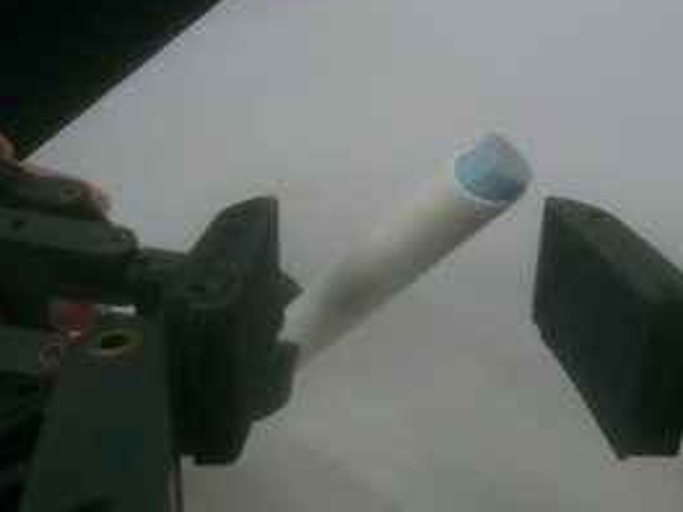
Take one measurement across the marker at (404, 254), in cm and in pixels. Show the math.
True size ≈ 1.2 cm
Opposite edges: (379, 222), (419, 273)
Size in the image = √((419 - 379)² + (273 - 222)²) = 65 px
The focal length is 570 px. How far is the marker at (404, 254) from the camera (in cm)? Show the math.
Distance from the camera = focal length · true size / size in the image = 570 · 1.2 / 65 = 10.5 cm
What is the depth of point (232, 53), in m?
0.453
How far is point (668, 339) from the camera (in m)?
0.070
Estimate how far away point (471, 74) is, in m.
0.298
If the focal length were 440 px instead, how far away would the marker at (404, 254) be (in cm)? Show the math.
Distance from the camera = focal length · true size / size in the image = 440 · 1.2 / 65 = 8.1 cm
